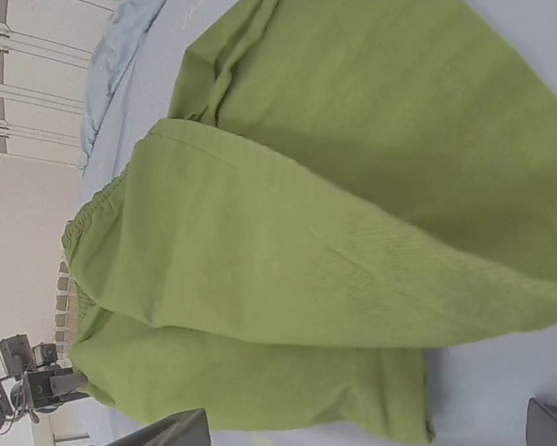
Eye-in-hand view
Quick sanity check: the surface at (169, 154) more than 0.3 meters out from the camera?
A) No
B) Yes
A) No
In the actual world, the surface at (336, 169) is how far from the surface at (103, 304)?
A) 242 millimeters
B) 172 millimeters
A) 242 millimeters
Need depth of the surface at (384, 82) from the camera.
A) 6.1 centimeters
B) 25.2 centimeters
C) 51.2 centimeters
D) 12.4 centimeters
D) 12.4 centimeters
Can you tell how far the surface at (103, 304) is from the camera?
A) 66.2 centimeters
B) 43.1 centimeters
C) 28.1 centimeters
C) 28.1 centimeters
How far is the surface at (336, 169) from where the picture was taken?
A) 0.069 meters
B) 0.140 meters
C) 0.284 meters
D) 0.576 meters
B) 0.140 meters
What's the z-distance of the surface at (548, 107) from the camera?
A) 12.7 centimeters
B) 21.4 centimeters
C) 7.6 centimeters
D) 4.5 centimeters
C) 7.6 centimeters
